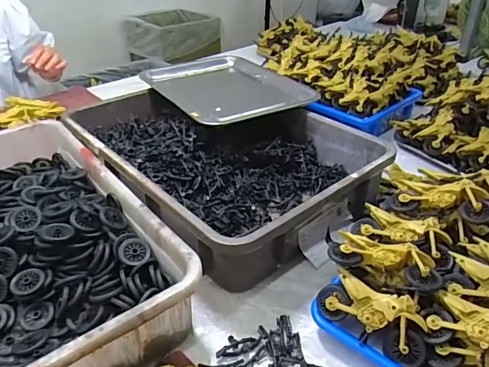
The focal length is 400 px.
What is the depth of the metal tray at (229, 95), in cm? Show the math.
Endpoints: (139, 74), (318, 98)
Actual size: about 38.2 cm
Size in the image = sqrt((318 - 139)^2 + (98 - 74)^2) = 181 px
Distance from the camera = focal length * actual size / size in the image = 400 * 38.2 / 181 = 84.4 cm
